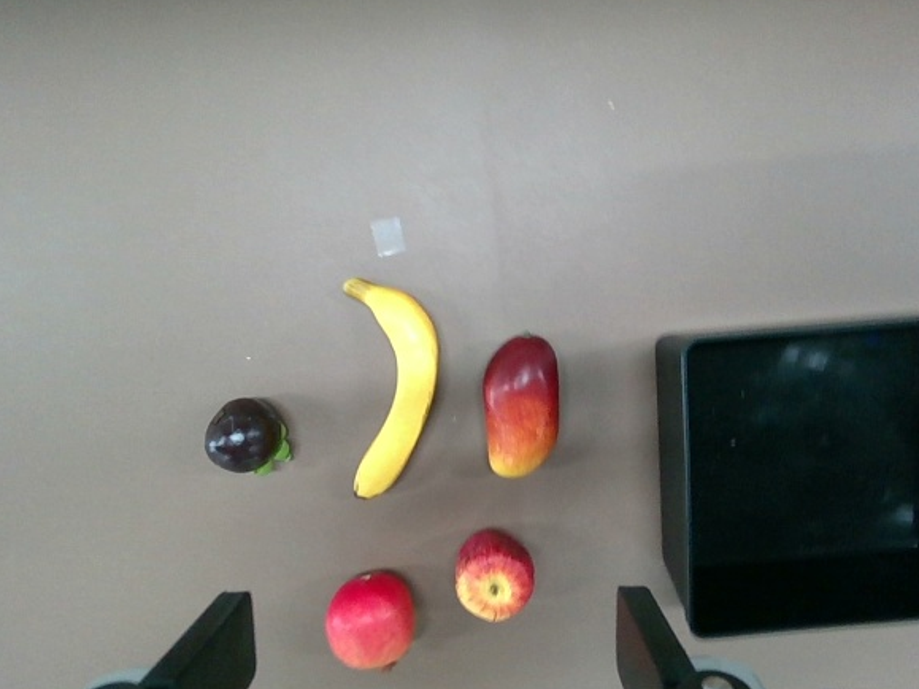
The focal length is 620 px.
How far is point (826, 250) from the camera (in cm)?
52.5
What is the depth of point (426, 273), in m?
0.529
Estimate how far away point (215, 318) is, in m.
0.534
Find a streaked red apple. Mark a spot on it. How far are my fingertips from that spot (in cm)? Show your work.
Where the fingertips would meet: pixel (439, 603), depth ≈ 16.4 cm
Streaked red apple: pixel (496, 573), depth ≈ 51.0 cm
Forward = object depth - fingertip depth = 51.0 - 16.4 = 34.6 cm
Right of the fingertips ≈ 2.5 cm
Down from the fingertips ≈ 10.7 cm
Distance = sqrt(forward^2 + right^2 + down^2) = sqrt(34.6^2 + 2.5^2 + 10.7^2) = 36.3 cm
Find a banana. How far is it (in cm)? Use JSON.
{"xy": [407, 324], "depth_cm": 50.7}
